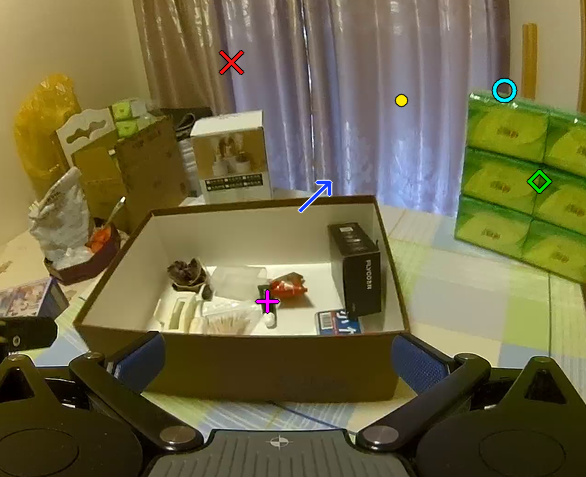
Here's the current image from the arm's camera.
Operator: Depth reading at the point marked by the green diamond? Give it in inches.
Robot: 16.5 inches
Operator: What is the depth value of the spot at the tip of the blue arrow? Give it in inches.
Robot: 64.7 inches
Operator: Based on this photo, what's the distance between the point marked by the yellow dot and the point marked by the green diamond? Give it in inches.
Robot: 40.1 inches
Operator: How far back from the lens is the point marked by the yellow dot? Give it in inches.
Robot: 51.7 inches
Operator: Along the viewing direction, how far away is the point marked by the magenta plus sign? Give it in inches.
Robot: 18.4 inches
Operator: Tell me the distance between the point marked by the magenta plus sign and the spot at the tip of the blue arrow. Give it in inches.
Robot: 49.0 inches
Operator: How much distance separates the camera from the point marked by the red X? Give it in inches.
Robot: 58.9 inches
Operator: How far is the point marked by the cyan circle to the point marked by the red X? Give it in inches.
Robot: 48.1 inches
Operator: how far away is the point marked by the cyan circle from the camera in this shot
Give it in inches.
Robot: 41.4 inches
